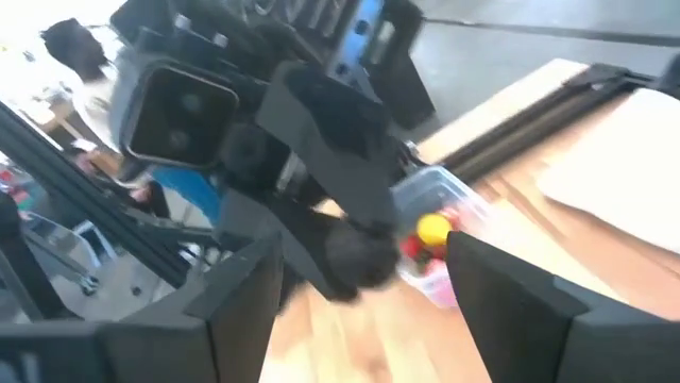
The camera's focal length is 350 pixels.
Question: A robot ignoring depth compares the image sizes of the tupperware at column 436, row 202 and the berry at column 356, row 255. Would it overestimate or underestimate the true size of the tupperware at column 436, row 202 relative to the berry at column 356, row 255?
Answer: underestimate

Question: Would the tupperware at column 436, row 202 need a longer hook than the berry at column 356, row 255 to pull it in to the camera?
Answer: yes

